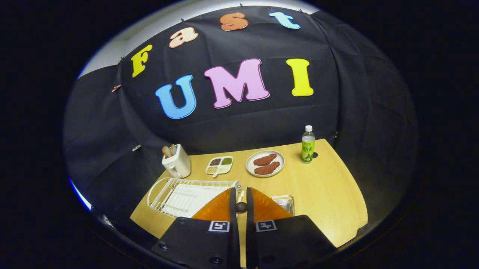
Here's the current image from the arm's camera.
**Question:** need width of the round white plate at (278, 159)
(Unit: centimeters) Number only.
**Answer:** 20.2

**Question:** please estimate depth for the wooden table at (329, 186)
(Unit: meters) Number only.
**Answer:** 0.374

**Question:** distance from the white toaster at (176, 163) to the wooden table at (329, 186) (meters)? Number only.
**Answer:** 0.759

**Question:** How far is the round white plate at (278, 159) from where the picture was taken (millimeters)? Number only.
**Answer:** 614

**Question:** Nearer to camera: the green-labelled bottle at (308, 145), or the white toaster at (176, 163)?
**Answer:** green-labelled bottle

